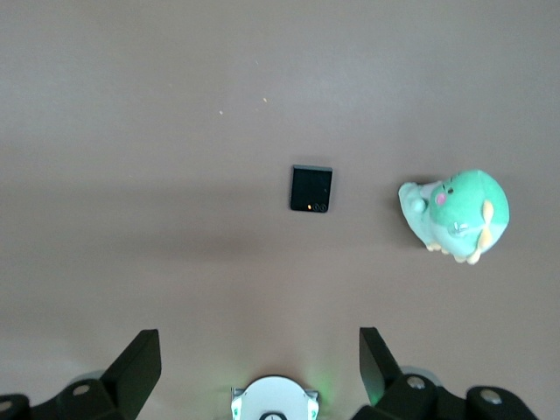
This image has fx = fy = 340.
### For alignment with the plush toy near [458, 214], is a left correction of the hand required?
No

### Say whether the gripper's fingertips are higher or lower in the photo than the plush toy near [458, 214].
Lower

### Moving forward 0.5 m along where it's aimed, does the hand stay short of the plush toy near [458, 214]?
No

